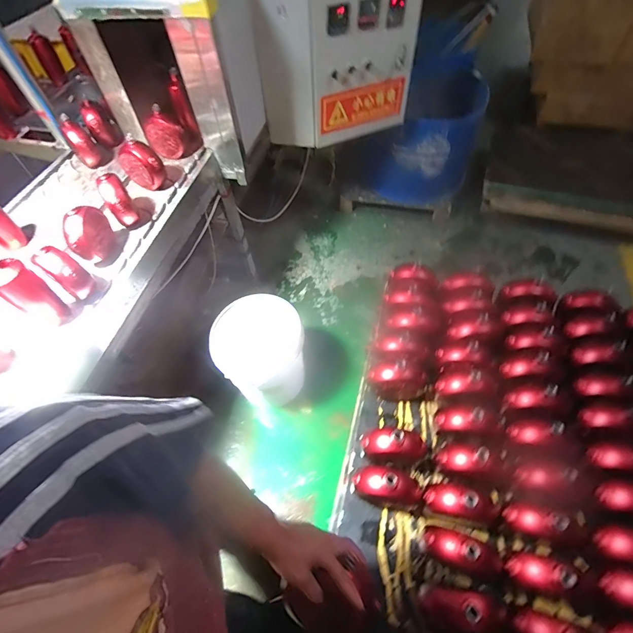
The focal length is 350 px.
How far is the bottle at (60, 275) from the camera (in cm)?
83.8
